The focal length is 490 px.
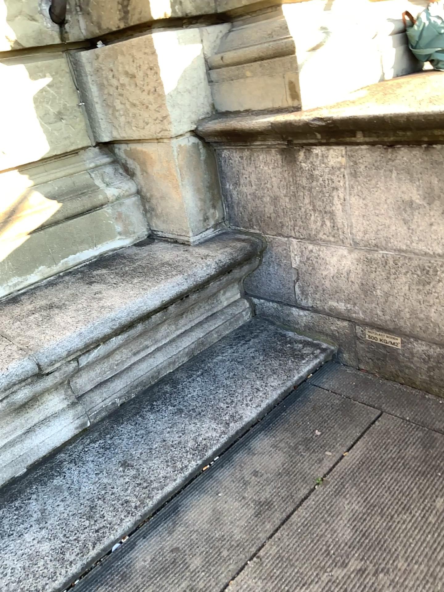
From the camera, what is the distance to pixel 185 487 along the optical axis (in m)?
1.99

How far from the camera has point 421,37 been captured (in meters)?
2.58

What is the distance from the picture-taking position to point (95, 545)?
1694mm

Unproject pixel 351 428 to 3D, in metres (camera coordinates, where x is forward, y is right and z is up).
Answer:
(2.17, 0.58, -0.61)

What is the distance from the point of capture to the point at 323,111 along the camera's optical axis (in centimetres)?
210

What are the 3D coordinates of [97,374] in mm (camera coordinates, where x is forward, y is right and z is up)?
(2311, -584, -402)

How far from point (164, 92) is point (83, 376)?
1385mm

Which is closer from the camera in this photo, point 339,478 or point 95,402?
point 339,478

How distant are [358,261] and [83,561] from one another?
165 cm

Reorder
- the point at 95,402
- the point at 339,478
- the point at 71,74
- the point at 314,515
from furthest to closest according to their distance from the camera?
1. the point at 71,74
2. the point at 95,402
3. the point at 339,478
4. the point at 314,515

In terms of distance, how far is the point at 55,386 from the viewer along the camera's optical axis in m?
2.03

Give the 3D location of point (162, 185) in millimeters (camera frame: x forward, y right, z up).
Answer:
(2629, -317, 561)

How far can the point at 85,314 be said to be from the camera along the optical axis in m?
2.11

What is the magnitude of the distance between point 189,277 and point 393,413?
112 cm

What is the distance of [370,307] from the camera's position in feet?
7.68

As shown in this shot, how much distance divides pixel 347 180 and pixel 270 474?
50.5 inches

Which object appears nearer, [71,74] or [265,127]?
[265,127]

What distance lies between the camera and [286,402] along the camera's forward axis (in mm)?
2391

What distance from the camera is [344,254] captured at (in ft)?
7.60

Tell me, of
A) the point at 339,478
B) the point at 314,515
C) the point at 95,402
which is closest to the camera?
the point at 314,515

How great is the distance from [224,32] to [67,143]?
0.98m

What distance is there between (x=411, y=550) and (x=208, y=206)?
1830 millimetres

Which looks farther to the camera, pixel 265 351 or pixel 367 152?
pixel 265 351
